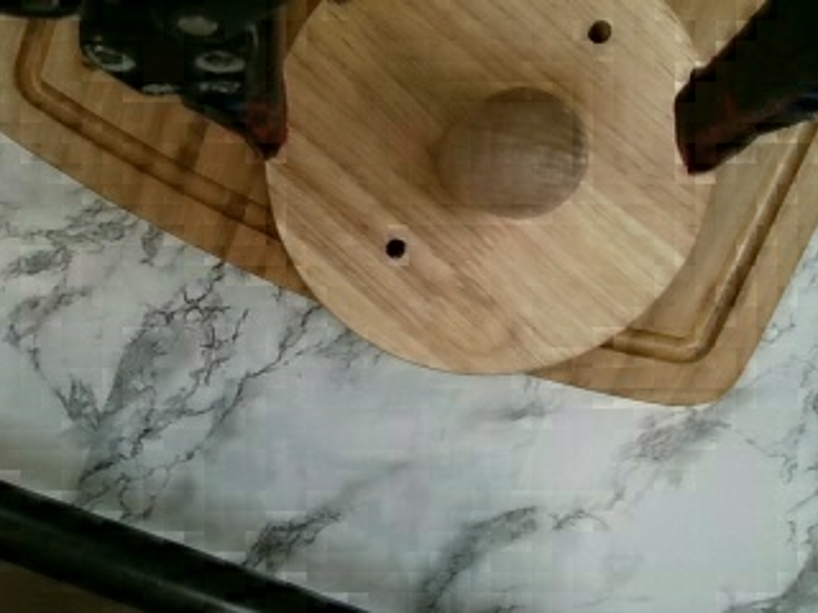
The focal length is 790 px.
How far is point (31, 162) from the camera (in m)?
0.302
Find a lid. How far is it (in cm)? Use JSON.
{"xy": [489, 180], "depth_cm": 18.8}
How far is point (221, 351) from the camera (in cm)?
31.0
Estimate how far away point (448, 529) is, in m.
0.319
